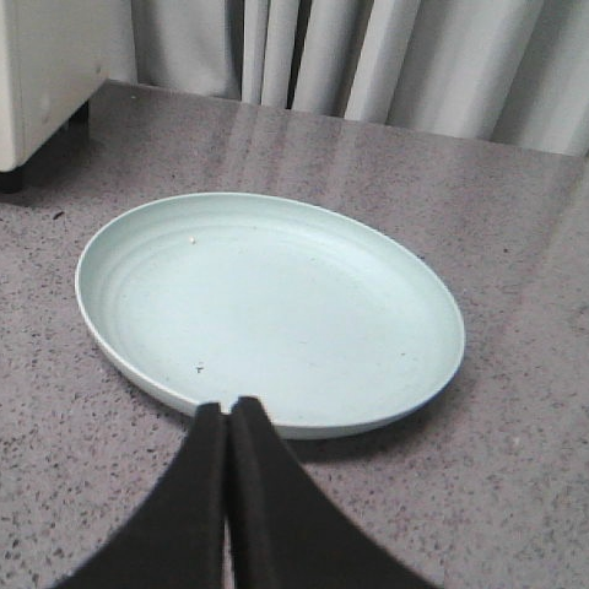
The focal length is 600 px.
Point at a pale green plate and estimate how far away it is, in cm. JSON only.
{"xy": [221, 297], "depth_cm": 33.9}
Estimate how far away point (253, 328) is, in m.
0.32
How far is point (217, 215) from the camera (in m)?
0.39
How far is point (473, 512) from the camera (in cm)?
24.8
